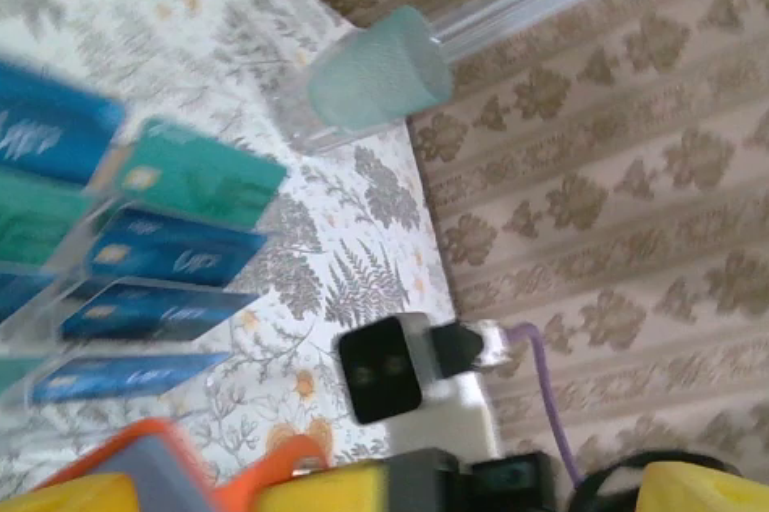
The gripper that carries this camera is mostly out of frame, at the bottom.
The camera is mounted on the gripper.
Q: how far sideways is the teal card at x=182, y=170 from the tool tip
A: The sideways correction needed to align the end effector with the teal card at x=182, y=170 is 0.08m to the left.
Q: if the hand moves 0.08m straight ahead, does it still fall short of the teal card at x=182, y=170
A: Yes
